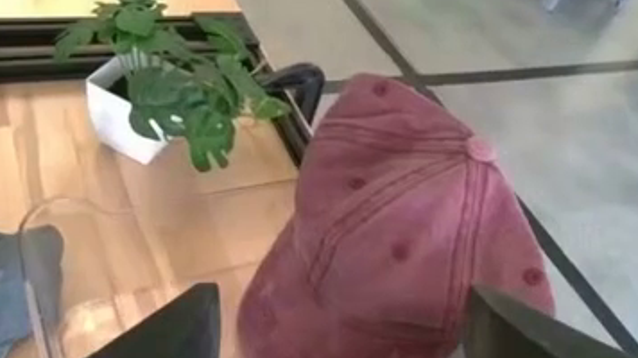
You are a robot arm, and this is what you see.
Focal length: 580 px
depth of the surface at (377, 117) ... 35.8 centimeters
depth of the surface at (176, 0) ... 70.7 centimeters
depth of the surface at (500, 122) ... 244.0 centimeters
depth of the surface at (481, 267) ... 30.2 centimeters
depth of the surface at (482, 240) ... 30.7 centimeters
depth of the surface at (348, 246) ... 32.5 centimeters
